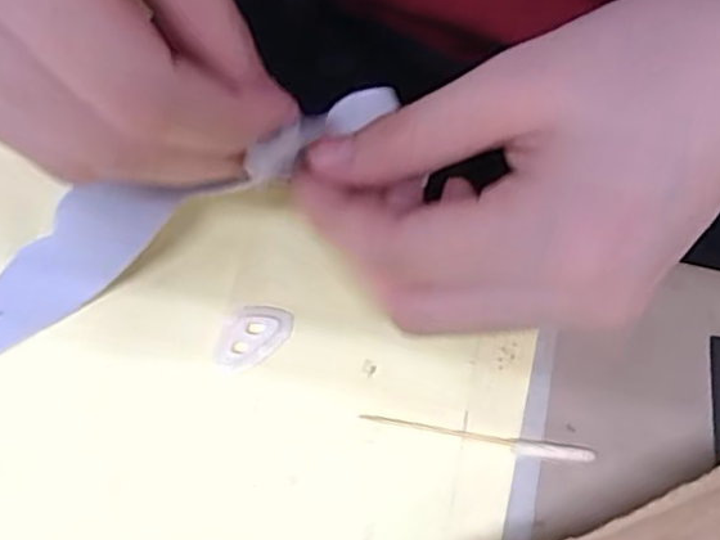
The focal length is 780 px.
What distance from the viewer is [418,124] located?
0.625ft

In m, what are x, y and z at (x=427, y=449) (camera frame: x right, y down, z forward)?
(0.020, 0.052, 0.226)

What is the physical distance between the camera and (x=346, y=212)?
0.626 feet

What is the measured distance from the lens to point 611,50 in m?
0.178

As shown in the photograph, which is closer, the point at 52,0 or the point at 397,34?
the point at 52,0

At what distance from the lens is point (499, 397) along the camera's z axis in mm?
230

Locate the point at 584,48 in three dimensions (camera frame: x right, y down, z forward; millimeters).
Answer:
(53, -52, 181)

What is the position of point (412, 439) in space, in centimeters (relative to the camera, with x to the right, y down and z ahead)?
(1.5, 4.9, 22.7)

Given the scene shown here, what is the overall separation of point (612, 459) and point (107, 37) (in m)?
0.173

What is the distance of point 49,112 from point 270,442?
110mm

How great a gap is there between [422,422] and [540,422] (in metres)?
0.035

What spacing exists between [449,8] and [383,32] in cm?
7.1

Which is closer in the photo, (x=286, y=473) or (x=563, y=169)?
(x=563, y=169)

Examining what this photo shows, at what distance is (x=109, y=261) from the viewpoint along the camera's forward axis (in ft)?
0.759

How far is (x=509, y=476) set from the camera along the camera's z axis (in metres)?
0.223

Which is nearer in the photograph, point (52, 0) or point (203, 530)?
point (52, 0)

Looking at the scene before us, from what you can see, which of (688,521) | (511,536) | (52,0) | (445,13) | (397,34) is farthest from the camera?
(397,34)

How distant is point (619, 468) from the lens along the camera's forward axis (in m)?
0.223

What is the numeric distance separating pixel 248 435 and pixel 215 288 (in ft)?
0.150

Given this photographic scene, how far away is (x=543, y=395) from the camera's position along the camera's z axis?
0.230m

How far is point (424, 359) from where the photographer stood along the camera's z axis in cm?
23.3

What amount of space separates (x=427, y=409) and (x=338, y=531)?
43mm

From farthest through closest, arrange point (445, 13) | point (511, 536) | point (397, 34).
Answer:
point (397, 34) → point (445, 13) → point (511, 536)
